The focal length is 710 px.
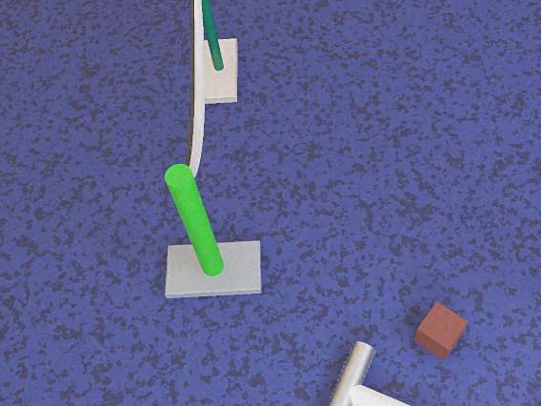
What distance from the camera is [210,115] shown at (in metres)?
1.004

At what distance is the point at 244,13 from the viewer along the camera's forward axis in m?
1.099

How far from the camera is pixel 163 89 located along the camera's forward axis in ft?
3.401

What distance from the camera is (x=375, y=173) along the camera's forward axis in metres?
0.932

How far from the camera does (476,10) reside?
1.061 meters

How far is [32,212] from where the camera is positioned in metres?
0.950

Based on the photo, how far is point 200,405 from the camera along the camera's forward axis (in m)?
0.799

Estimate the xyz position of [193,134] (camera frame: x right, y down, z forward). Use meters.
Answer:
(-0.087, -0.077, 0.807)

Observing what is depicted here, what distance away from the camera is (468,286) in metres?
0.840

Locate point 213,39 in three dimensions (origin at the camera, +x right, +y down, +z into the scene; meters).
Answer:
(-0.077, -0.223, 0.971)

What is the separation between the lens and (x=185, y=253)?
0.880m

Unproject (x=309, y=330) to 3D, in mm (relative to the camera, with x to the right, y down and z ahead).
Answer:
(45, 150, 831)

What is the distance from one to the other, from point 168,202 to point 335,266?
0.785 feet
